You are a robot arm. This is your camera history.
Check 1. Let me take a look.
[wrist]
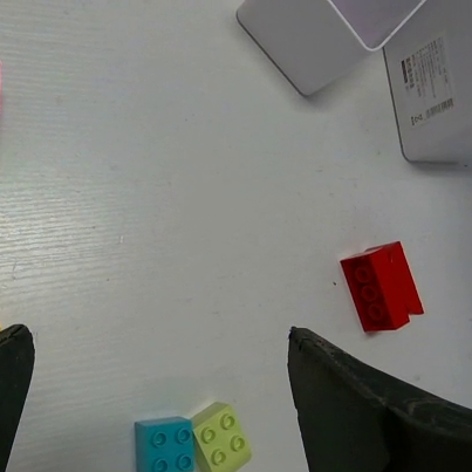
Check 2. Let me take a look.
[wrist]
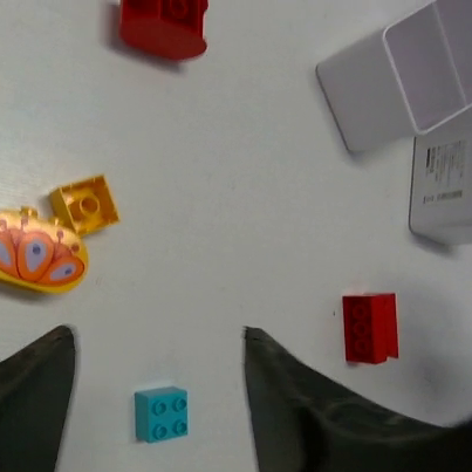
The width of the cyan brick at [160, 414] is 4 cm.
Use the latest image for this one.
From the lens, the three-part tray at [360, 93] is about 41 cm away.
